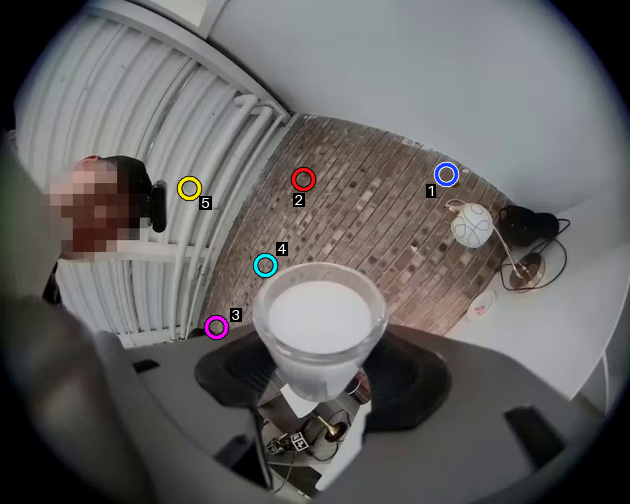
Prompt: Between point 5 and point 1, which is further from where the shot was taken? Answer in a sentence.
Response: That's point 5.

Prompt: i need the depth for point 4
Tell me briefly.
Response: Close to 111.5 centimetres.

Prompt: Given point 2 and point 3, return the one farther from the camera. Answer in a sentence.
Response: Point 3 lies farther out.

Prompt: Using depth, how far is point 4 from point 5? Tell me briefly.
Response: Approximately 119.1 centimetres.

